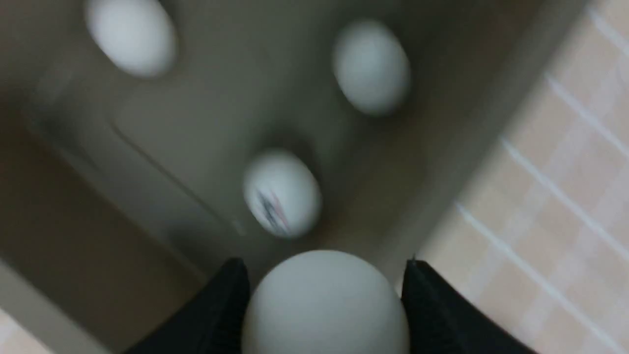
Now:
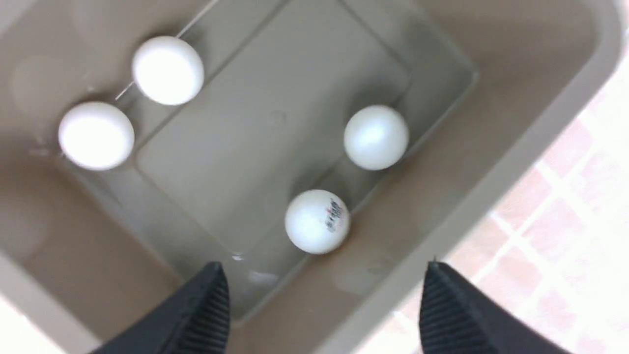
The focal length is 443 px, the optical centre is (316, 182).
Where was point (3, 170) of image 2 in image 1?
out of view
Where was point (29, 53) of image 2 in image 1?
out of view
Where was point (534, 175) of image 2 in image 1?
[546, 88]
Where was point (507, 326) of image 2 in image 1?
on the gripper
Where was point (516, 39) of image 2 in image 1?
out of view
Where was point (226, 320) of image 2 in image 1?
on the gripper
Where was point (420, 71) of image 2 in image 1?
out of view
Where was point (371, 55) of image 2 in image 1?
out of view
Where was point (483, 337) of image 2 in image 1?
on the gripper
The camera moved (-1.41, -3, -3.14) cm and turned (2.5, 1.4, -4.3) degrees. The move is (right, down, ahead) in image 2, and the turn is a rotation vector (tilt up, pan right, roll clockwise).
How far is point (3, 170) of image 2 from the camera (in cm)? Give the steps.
In image 1: out of view, so can't triangulate
Depth by eye ~ 23.2 cm
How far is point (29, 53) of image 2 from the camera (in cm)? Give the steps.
In image 1: out of view, so can't triangulate
Depth by eye ~ 20.3 cm
